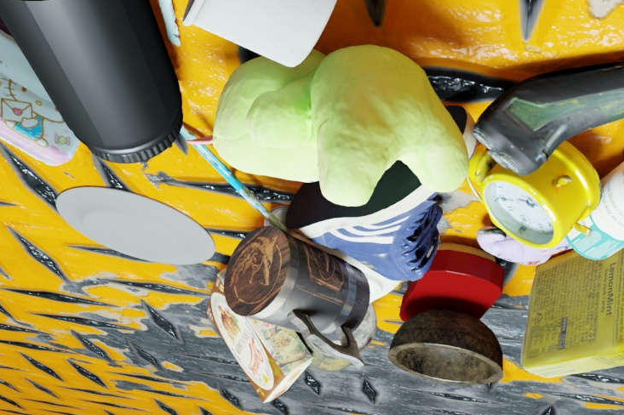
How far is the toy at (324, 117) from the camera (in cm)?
52.4
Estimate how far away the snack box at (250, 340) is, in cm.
95.2
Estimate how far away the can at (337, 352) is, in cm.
93.7
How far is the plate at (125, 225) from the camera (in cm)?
88.4
